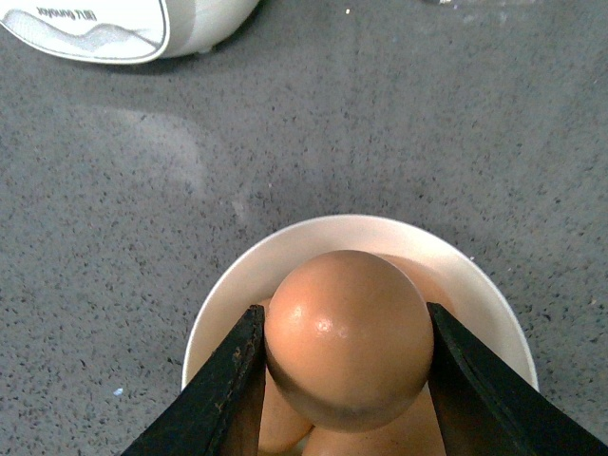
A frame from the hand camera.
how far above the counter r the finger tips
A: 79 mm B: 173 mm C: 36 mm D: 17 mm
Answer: A
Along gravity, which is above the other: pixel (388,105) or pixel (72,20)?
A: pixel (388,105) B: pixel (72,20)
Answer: B
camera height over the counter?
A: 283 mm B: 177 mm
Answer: B
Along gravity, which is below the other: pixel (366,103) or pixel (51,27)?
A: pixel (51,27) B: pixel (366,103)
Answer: B
